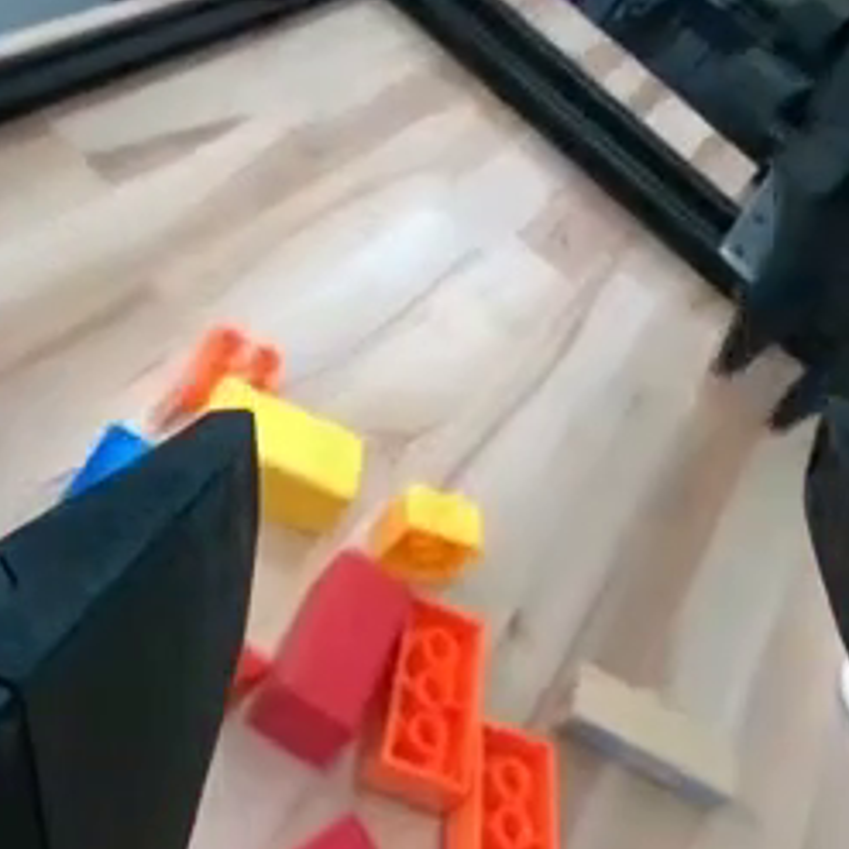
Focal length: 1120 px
The real-world width of the red block at (304, 713) is close to 35 mm.
Based on the photo, the length of the red block at (304, 713) is estimated at 64 mm.
The distance between the lens and the red block at (304, 713) is 349 mm.
